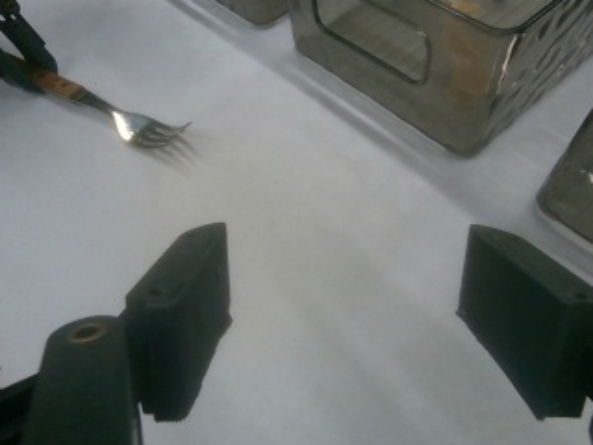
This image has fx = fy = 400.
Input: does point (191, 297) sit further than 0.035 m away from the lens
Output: yes
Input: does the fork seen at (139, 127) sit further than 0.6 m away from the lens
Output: no
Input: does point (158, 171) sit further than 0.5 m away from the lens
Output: no
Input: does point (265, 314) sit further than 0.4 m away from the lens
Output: no
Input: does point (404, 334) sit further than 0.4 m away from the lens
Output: no
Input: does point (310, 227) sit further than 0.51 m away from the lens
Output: no
